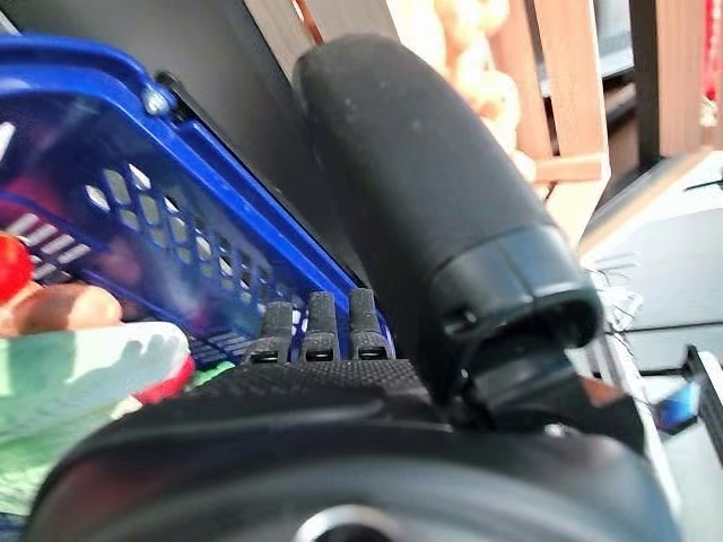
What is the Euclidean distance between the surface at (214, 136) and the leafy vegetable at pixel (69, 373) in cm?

Approx. 23.8cm.

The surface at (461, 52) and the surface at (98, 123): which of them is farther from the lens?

The surface at (461, 52).

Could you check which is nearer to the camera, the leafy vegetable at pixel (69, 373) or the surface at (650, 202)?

The leafy vegetable at pixel (69, 373).

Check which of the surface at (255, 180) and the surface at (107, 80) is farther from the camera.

The surface at (255, 180).

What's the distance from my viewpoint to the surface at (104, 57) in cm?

Approx. 20.1cm.

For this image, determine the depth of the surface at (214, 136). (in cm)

Approx. 25.2cm.

